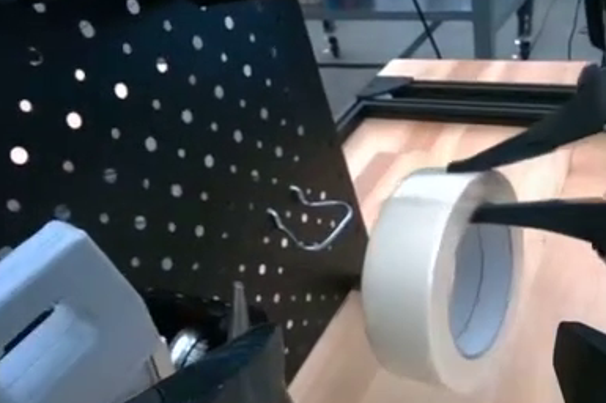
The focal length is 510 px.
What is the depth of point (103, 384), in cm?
9.7
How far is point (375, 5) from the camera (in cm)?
236.7
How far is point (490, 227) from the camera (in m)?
0.281
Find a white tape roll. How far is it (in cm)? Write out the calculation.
Position in the image: (441, 269)
Edges: (418, 379), (461, 174)
Size in pixels = √((461 - 418)² + (379 - 174)²) = 209 px
Physical size ≈ 9.6 cm
Depth = focal length · physical size / size in pixels = 510 · 9.6 / 209 = 23.4 cm
